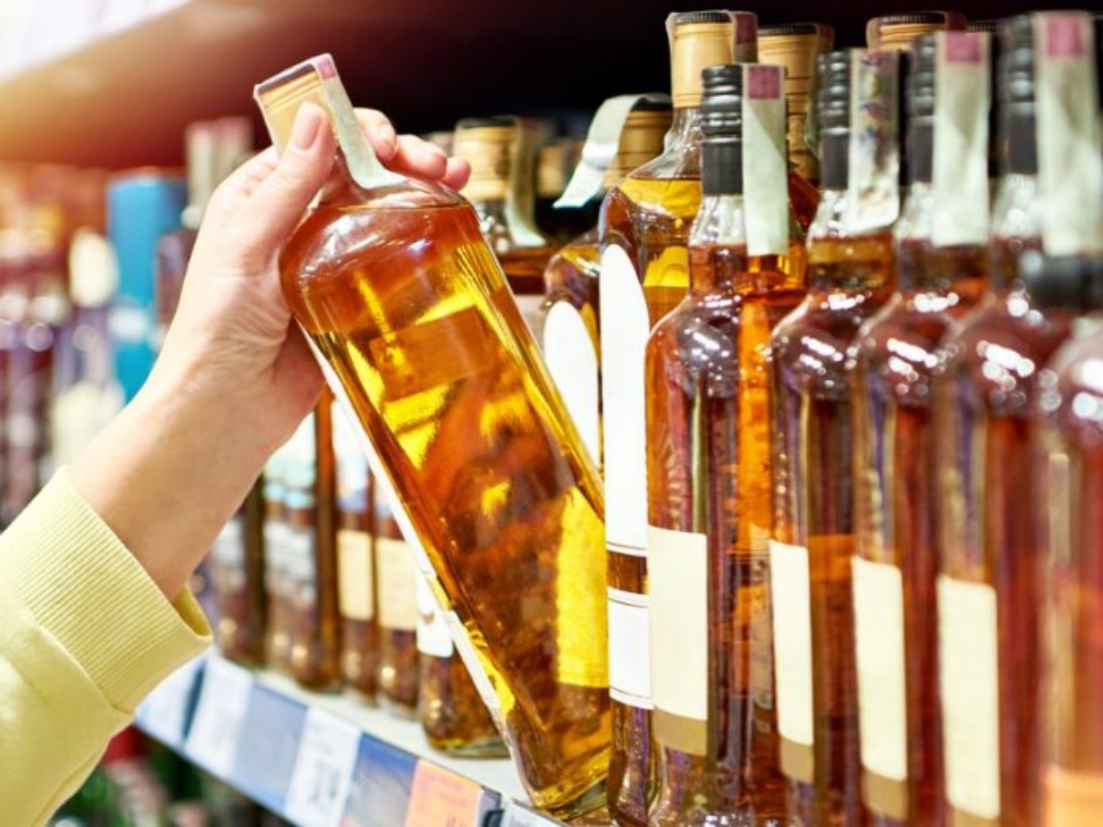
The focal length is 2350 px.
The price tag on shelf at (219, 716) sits 122.9 cm from the camera.
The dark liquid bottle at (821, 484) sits 76.3 cm from the camera.
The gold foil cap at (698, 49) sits 84.1 cm from the camera.
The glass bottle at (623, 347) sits 87.0 cm from the camera.
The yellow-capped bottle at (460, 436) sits 89.1 cm from the camera.
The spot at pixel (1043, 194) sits 68.4 cm from the camera.
